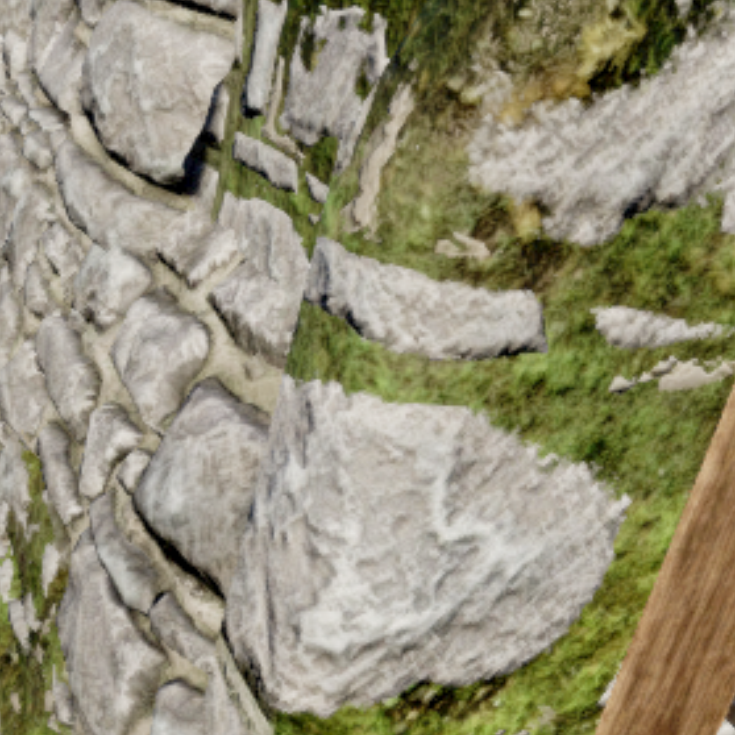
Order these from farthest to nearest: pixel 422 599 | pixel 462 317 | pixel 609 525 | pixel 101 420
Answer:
pixel 101 420 → pixel 609 525 → pixel 422 599 → pixel 462 317

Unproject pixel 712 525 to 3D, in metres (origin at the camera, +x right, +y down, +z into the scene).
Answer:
(0.72, 0.33, 2.00)

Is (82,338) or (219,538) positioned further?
(82,338)

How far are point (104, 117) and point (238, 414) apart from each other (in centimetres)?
153

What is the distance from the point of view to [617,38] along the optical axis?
4.48ft

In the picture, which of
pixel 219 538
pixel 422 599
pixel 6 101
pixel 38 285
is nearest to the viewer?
pixel 422 599

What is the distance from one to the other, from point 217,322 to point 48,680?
4.65 ft

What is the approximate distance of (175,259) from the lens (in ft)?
9.36

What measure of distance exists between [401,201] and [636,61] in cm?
42

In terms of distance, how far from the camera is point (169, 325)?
2.61 meters

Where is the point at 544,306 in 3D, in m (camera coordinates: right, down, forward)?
(0.29, -0.11, 1.53)

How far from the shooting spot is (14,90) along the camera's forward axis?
463 cm

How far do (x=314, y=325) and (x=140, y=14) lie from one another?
1904 mm

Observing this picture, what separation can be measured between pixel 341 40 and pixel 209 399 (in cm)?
100

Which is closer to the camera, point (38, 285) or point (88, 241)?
point (88, 241)

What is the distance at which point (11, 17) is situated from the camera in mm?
4730

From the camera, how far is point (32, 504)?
3229mm

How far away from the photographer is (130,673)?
2323mm

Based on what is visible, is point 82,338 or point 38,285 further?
point 38,285

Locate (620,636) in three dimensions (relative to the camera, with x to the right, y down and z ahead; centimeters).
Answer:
(54, 59, 205)

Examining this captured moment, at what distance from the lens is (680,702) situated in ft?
7.38

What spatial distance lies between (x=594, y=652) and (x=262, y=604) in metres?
0.75

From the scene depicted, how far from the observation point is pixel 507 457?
165cm
